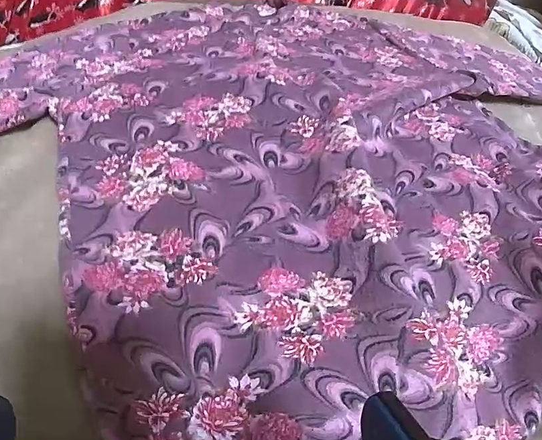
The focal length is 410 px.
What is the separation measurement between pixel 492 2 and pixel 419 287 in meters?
0.702

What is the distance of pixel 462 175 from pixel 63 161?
0.292 meters

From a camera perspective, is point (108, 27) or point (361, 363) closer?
point (361, 363)

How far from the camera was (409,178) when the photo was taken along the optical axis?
0.290m

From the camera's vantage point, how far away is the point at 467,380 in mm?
199

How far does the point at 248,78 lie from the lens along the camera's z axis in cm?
33.7

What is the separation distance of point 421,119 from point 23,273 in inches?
13.20

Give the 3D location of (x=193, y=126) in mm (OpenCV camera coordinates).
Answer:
(-54, -69, 294)

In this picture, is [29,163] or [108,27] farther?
[108,27]

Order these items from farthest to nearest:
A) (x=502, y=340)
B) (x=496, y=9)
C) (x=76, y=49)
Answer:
(x=496, y=9)
(x=76, y=49)
(x=502, y=340)

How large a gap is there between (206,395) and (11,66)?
0.406 meters

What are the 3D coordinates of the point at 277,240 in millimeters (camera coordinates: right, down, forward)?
(4, 11, 237)

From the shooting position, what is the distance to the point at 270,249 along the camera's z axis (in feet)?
0.760

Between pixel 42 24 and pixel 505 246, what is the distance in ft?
2.241

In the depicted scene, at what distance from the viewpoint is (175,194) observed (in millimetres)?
247

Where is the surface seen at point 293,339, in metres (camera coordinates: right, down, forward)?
(0.012, 0.058, 0.197)

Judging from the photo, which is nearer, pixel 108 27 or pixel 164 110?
pixel 164 110

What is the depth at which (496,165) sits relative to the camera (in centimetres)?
31.3

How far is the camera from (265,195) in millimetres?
258

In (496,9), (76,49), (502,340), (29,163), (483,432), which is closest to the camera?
(483,432)

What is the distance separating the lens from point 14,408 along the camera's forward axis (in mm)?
158

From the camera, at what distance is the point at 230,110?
0.310 m

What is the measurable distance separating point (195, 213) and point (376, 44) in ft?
1.126
